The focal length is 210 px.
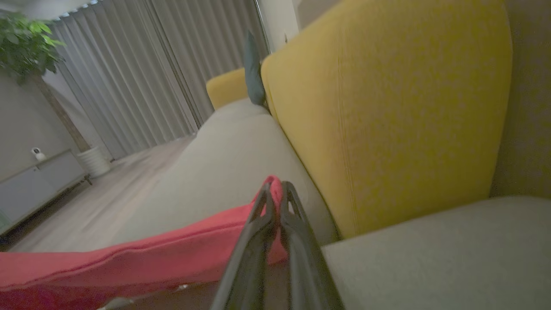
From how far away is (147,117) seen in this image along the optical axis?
3.320 m

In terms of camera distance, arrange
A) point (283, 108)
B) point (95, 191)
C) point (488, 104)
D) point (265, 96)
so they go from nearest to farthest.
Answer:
point (488, 104) < point (283, 108) < point (265, 96) < point (95, 191)

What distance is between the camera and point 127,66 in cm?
300.8

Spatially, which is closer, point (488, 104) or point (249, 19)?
point (488, 104)

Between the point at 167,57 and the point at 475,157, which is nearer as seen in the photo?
the point at 475,157

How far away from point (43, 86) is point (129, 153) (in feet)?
4.494

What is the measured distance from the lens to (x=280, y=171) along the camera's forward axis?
58.7 cm

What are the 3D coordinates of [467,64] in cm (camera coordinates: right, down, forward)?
(26.6, -14.8, 28.1)

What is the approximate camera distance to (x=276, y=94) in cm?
97.0

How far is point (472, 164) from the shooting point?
35.4 cm

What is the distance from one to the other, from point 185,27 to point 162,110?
1240 mm

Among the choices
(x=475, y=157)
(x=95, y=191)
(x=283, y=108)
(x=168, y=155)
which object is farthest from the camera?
(x=168, y=155)

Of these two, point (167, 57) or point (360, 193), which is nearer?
point (360, 193)

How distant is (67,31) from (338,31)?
4.215 metres

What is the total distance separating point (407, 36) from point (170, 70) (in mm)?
3540

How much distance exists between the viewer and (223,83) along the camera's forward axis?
244.3 centimetres

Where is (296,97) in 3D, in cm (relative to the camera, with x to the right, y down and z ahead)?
(5.0, -17.8, 50.6)

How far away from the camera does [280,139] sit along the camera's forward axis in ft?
2.862

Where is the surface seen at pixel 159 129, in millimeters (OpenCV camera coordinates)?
(-1861, -682, 3412)

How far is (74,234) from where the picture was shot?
1453mm

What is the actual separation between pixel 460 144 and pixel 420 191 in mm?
96

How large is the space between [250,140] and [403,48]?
687 millimetres

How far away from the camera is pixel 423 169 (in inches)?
13.62
